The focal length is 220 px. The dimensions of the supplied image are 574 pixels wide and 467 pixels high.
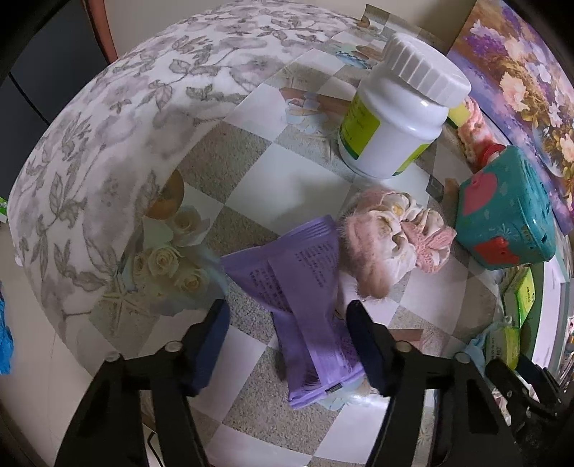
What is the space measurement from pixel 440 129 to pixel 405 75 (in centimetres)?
4.4

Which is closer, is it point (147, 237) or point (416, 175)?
point (147, 237)

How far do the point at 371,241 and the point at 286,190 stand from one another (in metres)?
0.071

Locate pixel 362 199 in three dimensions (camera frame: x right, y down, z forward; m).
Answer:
(0.046, -0.028, 0.123)

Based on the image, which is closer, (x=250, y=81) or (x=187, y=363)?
(x=187, y=363)

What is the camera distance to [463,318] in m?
0.135

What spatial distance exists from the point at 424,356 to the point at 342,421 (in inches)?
3.50

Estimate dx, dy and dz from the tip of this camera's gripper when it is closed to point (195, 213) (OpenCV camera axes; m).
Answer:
(-0.059, -0.056, 0.003)

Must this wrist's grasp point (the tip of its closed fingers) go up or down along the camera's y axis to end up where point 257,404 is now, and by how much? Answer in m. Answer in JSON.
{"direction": "down", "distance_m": 0.063}

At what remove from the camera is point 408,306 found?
0.435ft

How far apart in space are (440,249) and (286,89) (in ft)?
0.613

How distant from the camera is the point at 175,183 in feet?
0.449

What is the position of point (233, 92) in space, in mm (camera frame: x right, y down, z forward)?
(-49, -141, 162)

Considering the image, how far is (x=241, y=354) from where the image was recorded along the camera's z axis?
4.60 inches

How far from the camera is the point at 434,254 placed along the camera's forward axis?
0.114m

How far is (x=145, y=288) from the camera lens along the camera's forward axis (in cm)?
11.9

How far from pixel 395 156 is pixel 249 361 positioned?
0.501 ft

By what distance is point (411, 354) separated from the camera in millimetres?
67

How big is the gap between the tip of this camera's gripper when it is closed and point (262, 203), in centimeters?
6.5

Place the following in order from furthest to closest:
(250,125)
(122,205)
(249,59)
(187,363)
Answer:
(249,59)
(250,125)
(122,205)
(187,363)

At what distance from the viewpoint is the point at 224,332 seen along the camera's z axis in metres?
0.102

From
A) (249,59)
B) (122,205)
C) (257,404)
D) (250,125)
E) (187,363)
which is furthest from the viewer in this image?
(249,59)

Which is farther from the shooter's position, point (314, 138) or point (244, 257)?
point (314, 138)

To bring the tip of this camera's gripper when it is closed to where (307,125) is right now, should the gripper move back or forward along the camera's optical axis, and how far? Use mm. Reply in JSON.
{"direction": "forward", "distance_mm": 28}

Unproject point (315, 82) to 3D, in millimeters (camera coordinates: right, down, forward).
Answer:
(30, -165, 176)

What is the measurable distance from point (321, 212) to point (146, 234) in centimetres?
11.9

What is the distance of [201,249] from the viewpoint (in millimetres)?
129
